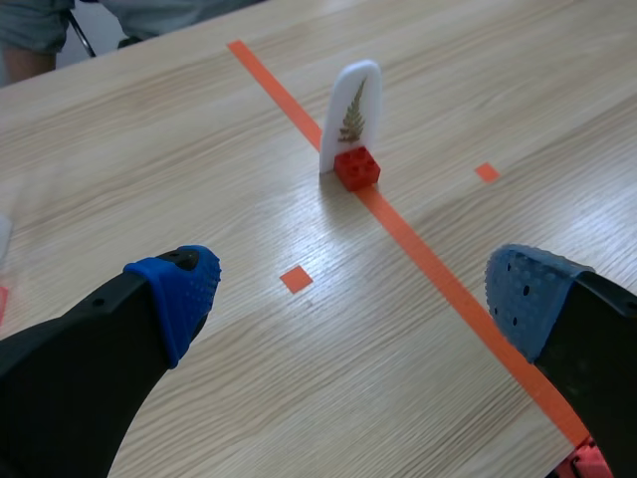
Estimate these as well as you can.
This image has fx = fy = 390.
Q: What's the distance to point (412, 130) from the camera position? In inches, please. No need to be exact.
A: 16 inches
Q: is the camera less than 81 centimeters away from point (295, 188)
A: Yes
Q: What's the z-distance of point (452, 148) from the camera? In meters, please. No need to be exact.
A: 0.40 meters
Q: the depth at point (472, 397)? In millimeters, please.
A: 277 millimeters
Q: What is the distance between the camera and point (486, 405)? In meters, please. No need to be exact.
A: 0.27 meters
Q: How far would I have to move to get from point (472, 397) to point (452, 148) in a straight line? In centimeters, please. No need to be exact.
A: 24 centimeters
